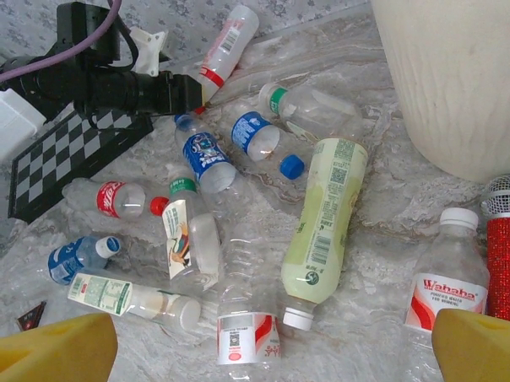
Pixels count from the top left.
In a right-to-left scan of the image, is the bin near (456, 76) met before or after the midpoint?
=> Before
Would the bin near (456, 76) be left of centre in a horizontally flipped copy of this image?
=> Yes
